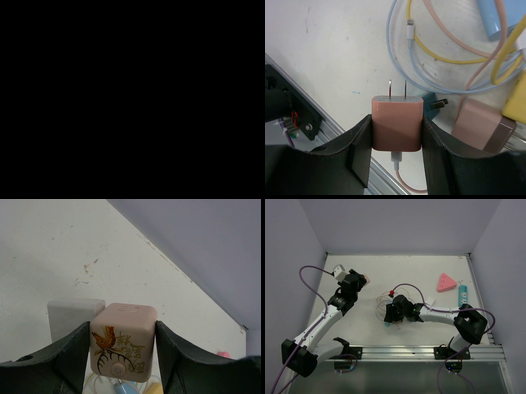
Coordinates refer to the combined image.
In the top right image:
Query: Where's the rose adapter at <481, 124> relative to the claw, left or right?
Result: right
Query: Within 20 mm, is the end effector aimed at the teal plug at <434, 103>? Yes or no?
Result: no
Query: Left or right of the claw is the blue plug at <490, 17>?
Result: right
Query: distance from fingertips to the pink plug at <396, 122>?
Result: 24 mm
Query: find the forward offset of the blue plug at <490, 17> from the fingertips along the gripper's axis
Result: 36 mm
